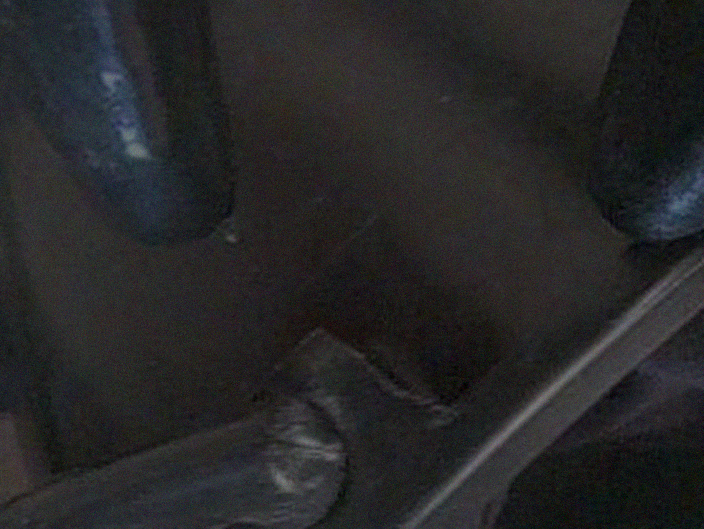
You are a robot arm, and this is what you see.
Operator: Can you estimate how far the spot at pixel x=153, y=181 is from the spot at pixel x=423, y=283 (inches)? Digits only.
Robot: 1.6
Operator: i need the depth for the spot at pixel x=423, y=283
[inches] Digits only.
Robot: 4.5
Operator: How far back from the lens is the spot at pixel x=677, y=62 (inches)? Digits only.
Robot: 3.2
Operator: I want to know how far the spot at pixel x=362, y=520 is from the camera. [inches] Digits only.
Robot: 3.5
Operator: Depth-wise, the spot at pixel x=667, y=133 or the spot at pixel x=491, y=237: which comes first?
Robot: spot at pixel x=667, y=133
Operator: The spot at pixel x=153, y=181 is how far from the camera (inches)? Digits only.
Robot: 3.2
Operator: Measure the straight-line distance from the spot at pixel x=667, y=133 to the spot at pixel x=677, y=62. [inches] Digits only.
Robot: 0.3
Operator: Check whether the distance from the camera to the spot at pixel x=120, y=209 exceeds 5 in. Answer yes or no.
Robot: no
